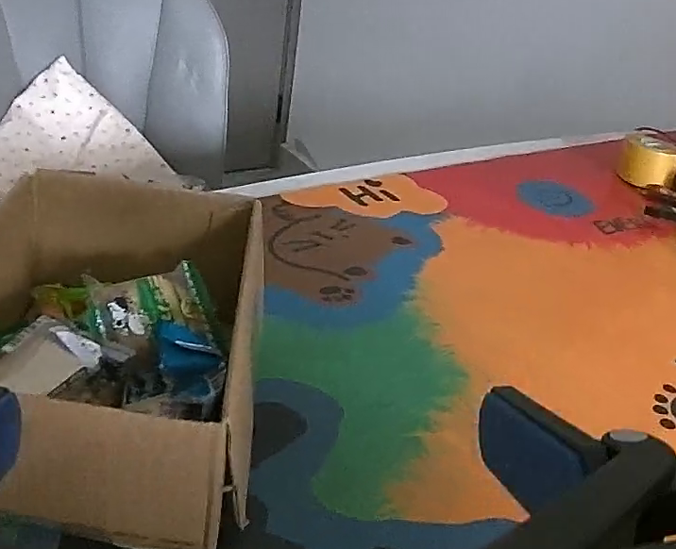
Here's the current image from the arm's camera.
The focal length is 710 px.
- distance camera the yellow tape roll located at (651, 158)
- Roughly 801 mm from the viewpoint.
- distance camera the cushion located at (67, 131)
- Roughly 1012 mm from the viewpoint.
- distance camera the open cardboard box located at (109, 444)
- Roughly 265 mm from the viewpoint.
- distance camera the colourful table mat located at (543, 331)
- Roughly 529 mm from the viewpoint.
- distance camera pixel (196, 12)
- Roughly 1089 mm from the viewpoint.
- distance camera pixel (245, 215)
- Roughly 430 mm from the viewpoint.
